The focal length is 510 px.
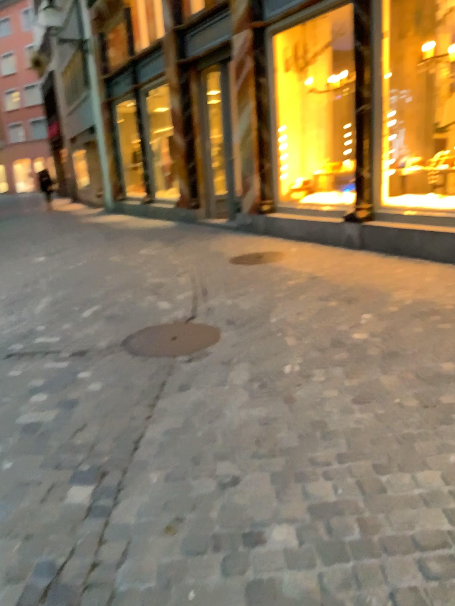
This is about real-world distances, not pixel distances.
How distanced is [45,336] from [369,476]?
2.77 metres

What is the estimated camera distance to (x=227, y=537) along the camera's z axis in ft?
5.68

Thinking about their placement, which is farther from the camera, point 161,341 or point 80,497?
point 161,341

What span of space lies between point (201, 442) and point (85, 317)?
2318 mm

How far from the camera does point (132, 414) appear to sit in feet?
8.68

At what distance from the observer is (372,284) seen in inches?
180

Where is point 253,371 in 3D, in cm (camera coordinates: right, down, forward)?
(16, 45, 305)

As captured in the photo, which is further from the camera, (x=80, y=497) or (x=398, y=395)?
(x=398, y=395)

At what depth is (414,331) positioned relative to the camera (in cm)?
338

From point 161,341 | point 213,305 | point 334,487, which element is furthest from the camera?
point 213,305

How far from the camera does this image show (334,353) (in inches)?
126

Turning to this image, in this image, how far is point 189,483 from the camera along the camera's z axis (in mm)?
2043

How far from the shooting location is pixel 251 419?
2.50m

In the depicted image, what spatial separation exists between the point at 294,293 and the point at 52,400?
94.8 inches

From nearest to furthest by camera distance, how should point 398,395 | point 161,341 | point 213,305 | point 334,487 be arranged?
point 334,487, point 398,395, point 161,341, point 213,305

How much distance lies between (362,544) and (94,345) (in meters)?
2.51

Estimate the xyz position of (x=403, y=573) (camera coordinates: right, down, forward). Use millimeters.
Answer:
(527, 827, 1512)

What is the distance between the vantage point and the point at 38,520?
1873 millimetres

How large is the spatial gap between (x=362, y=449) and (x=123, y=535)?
1022mm

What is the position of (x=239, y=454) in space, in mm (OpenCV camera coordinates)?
(56, 689, 2203)

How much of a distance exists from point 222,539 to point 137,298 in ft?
10.8

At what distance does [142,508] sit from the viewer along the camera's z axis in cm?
191
